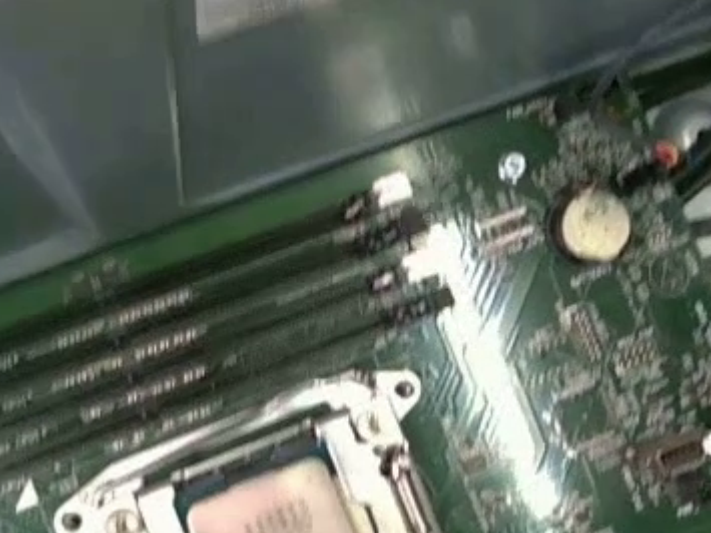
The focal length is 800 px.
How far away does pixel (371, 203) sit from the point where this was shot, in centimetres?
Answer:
21.0
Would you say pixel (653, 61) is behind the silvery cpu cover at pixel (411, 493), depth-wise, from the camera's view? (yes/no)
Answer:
Yes.
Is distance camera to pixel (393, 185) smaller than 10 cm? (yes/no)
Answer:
No.
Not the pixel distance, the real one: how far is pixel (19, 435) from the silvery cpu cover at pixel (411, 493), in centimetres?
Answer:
10.3
